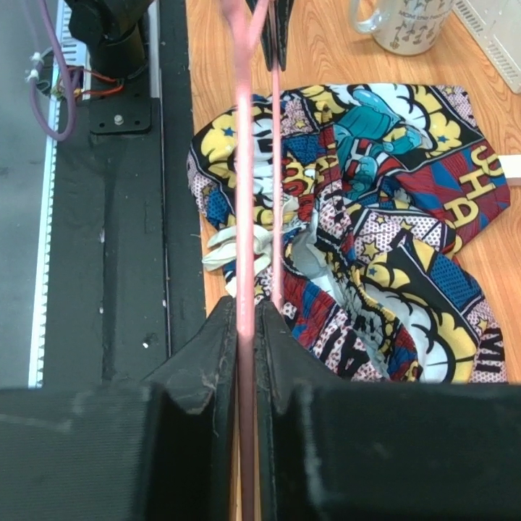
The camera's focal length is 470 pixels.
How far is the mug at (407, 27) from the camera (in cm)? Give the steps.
True size ≈ 10.3 cm
Opposite edges: (354, 27), (441, 27)
Apparent size = 441 - 354 = 87 px
Depth = focal length × true size / apparent size = 470 × 10.3 / 87 = 55.6 cm
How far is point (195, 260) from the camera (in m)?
0.49
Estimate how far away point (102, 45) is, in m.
0.50
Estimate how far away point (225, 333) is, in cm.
11.0
